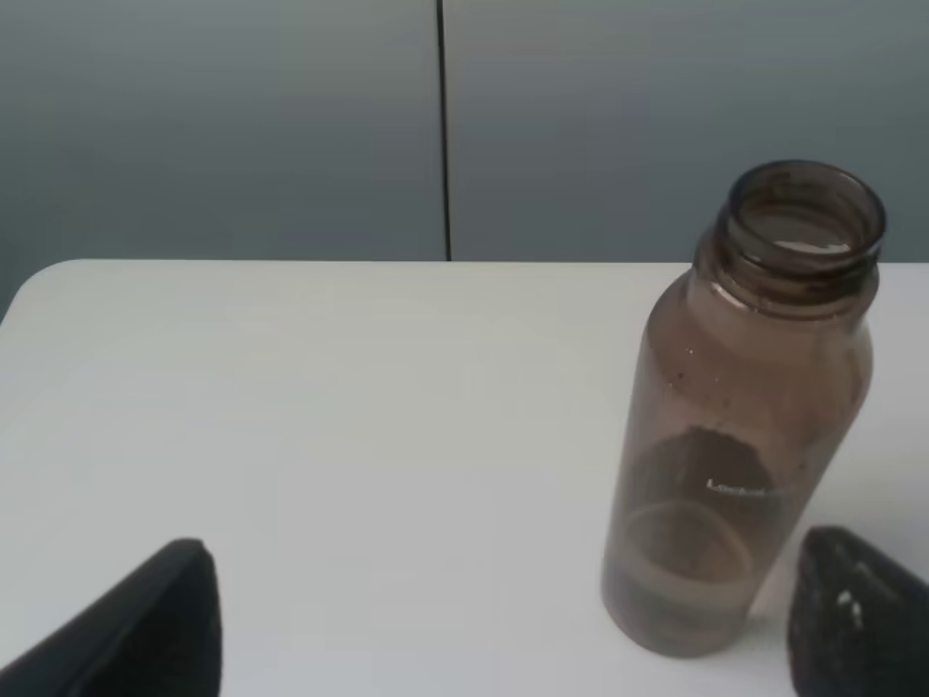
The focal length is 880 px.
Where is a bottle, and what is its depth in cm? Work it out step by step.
Location: (741, 421)
Opposite edges: (639, 353), (832, 456)
Size in the image = sqrt((832 - 639)^2 + (456 - 353)^2) = 219 px
True size: about 6.3 cm
Depth = focal length * true size / size in the image = 880 * 6.3 / 219 = 25.3 cm
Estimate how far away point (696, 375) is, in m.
0.249
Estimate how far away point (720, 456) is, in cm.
26.0
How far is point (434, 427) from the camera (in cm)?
44.3
